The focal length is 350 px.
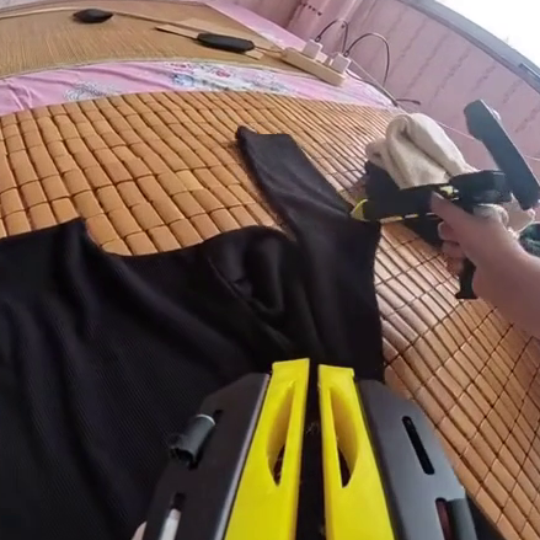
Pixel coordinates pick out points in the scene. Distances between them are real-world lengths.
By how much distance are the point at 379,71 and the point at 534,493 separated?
80.48 inches

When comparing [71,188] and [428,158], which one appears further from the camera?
[428,158]

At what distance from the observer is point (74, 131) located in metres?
0.48

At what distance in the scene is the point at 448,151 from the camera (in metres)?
0.60

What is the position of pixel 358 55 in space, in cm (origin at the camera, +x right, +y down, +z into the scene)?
(45.2, -126.8, 182.8)

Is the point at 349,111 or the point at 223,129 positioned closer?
the point at 223,129

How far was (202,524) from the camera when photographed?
0.06 metres

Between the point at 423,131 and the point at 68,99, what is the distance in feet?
2.07

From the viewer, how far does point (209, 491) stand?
6.6 cm

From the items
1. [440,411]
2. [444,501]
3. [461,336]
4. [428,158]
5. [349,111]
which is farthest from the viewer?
[349,111]

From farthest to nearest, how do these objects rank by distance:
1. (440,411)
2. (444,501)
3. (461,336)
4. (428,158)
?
1. (428,158)
2. (461,336)
3. (440,411)
4. (444,501)

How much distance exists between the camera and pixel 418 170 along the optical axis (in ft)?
1.85

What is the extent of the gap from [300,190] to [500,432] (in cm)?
45.2

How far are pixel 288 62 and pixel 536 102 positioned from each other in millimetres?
1189

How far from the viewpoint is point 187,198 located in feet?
1.45

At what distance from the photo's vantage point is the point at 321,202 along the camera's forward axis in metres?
0.53

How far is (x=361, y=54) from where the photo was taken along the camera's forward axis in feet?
5.96

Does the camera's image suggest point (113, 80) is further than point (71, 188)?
Yes

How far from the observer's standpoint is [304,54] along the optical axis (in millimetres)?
1054

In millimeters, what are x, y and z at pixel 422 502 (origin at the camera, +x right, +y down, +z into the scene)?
(33, 49, 59)

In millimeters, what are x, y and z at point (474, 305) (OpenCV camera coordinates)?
(333, 45, 506)

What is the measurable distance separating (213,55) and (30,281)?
34.14 inches

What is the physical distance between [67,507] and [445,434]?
0.37m
